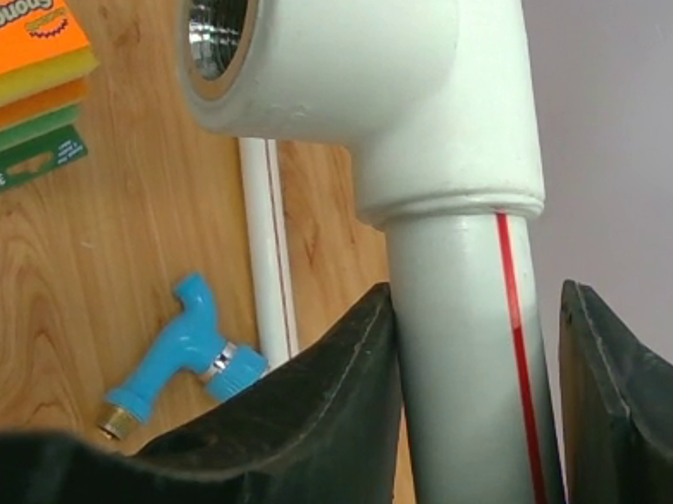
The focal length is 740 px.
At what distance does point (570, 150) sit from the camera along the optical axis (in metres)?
0.574

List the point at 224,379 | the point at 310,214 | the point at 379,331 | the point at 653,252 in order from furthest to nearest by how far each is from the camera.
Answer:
the point at 310,214
the point at 653,252
the point at 224,379
the point at 379,331

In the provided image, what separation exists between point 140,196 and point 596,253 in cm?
34.1

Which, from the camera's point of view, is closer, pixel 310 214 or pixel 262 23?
pixel 262 23

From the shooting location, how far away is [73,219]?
1.580 feet

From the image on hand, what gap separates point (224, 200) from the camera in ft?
1.781

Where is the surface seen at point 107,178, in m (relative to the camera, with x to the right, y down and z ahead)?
(-0.141, -0.048, 0.499)

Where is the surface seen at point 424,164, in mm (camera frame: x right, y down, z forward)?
(14, -14, 114)

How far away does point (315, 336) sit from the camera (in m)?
0.569

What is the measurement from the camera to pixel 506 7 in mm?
121

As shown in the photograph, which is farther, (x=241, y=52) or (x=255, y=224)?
(x=255, y=224)

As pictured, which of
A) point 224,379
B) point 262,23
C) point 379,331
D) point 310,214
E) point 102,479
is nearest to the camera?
point 102,479

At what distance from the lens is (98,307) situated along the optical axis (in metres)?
0.482

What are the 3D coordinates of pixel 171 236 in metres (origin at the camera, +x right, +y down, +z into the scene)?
(-0.105, -0.011, 0.516)

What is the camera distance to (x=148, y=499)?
0.158 feet

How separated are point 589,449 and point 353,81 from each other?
6.1 centimetres

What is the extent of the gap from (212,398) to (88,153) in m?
0.173

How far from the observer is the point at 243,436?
0.269ft

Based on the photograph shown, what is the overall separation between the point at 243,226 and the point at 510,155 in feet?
1.449

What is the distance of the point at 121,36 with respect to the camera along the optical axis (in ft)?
1.704

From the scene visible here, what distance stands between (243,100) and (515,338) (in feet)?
0.178

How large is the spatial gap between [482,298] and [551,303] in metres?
0.522

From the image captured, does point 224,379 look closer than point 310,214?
Yes
